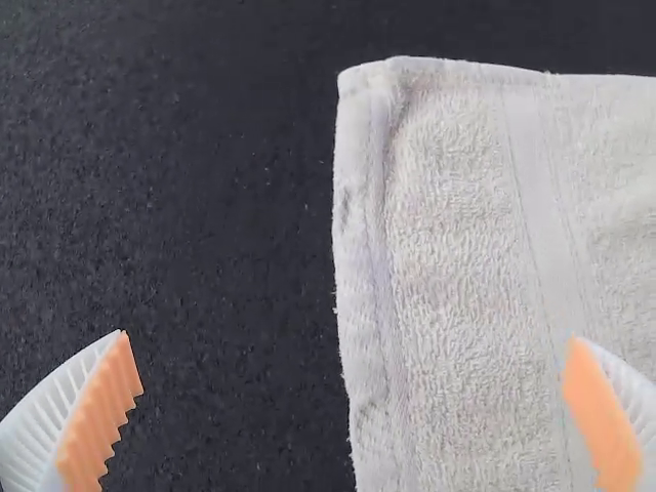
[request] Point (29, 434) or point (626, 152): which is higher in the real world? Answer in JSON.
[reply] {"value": "point (29, 434)"}
